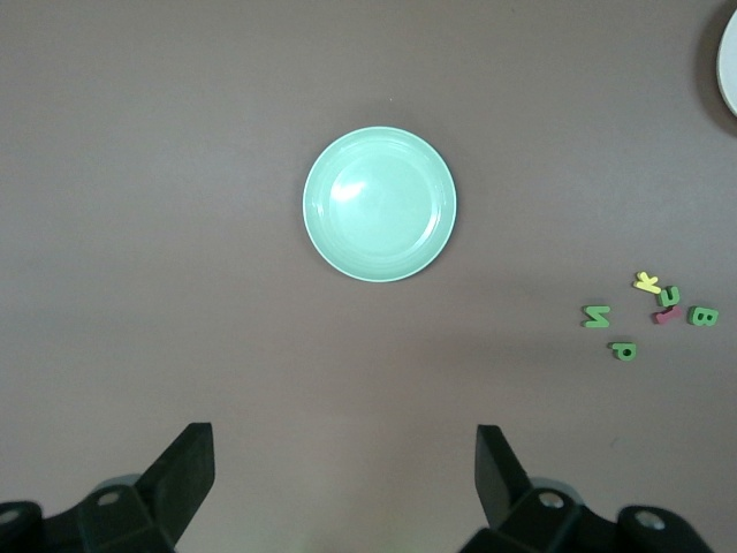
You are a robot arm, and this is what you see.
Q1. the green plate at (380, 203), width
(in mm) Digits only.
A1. 201

